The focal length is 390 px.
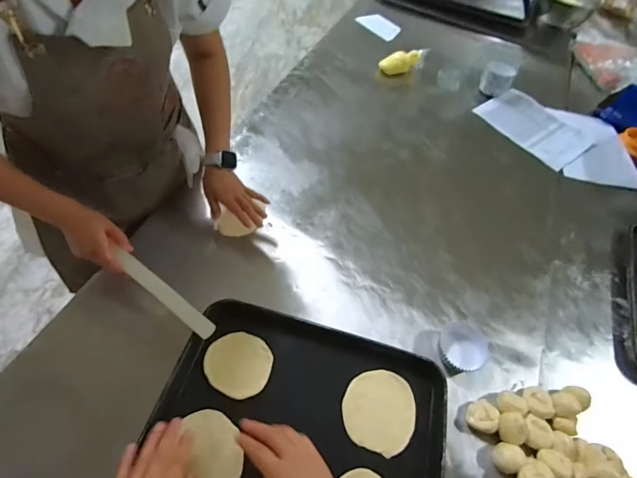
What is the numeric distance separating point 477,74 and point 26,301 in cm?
166.9

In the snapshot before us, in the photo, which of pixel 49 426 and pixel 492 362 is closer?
pixel 49 426

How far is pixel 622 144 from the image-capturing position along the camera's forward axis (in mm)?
1049

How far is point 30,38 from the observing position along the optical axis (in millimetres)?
461

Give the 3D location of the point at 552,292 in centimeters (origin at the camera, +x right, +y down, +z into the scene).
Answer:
(47.7, 10.9, 78.7)

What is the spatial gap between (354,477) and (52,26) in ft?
2.26

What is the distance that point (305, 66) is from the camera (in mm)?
1136

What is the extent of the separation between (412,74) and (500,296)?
738 mm

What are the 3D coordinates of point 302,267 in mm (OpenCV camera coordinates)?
(-32, 56, 764)

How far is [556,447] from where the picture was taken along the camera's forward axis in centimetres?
59.8

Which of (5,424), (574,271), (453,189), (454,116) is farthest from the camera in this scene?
(454,116)

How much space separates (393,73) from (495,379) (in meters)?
0.89

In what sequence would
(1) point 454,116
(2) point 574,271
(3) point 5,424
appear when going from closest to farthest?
(3) point 5,424, (2) point 574,271, (1) point 454,116

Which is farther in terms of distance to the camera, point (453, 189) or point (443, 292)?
point (453, 189)

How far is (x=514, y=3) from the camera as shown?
57.45 inches

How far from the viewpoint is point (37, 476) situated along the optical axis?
1.718 feet

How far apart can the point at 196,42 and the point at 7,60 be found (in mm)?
303

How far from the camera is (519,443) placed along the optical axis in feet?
1.96

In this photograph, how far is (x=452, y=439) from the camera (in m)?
0.61

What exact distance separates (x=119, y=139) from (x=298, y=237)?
1.200 feet

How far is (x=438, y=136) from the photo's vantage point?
1048mm

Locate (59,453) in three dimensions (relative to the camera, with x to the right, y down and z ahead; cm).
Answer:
(-36.7, 30.5, 54.9)
